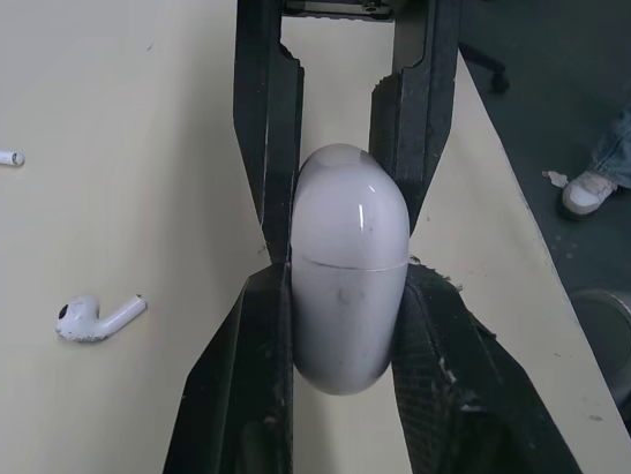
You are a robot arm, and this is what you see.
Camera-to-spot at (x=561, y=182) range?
1328 millimeters

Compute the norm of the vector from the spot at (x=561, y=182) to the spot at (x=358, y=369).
1448 millimeters

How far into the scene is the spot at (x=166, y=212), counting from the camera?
199 millimeters

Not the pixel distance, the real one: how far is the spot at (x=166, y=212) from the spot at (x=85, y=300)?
54 millimeters

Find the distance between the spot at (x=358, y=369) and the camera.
77 millimeters

